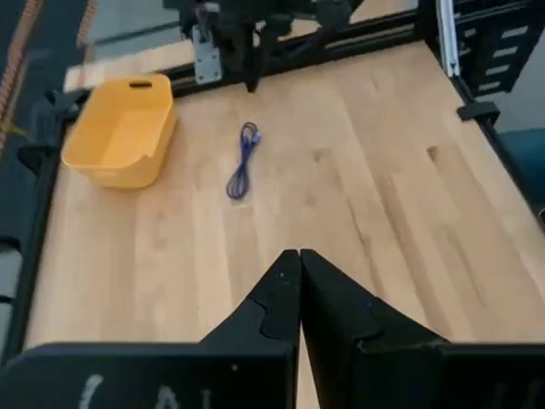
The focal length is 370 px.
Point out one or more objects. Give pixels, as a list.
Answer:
- bluish-purple cable (241, 170)

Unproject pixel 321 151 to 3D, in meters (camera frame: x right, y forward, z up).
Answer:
(0.079, 0.594, 0.085)

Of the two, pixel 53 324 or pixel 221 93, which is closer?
pixel 53 324

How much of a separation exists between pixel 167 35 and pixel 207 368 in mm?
2500

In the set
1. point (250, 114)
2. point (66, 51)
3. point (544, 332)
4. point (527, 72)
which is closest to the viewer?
point (544, 332)

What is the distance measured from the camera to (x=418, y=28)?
0.680 m

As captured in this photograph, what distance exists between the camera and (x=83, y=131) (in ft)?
1.986

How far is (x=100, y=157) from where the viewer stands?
0.648 m

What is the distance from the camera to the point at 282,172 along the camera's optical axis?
0.584 m

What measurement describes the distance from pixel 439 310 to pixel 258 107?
0.440m

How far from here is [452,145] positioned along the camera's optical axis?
0.563 metres

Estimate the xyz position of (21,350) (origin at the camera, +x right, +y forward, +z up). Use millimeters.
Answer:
(-345, 489, -200)

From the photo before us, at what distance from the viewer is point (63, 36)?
2393 mm

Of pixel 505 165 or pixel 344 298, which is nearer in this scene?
pixel 344 298

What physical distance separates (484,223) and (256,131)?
372mm

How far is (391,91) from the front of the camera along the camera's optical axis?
2.094 ft

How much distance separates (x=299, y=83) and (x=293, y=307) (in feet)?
2.165

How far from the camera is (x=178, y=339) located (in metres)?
0.472
